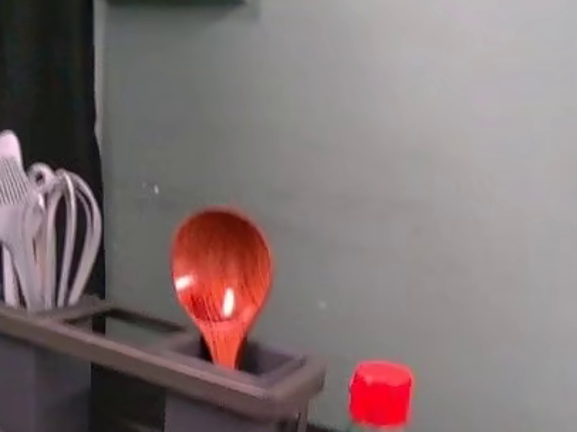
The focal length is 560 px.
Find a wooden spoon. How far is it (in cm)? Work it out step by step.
Location: (222, 253)
Endpoints: (175, 288), (269, 288)
Span in pixels = 269 - 175 = 94 px
True span ≈ 5.4 cm
Depth = focal length × true span / span in pixels = 560 × 5.4 / 94 = 32.2 cm
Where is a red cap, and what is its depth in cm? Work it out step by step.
Location: (383, 384)
Endpoints: (349, 390), (410, 398)
Span in pixels = √((410 - 349)² + (398 - 390)²) = 62 px
True span ≈ 2.9 cm
Depth = focal length × true span / span in pixels = 560 × 2.9 / 62 = 26.2 cm
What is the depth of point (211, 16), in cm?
84.6
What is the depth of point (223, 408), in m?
0.278
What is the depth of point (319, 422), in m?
0.929
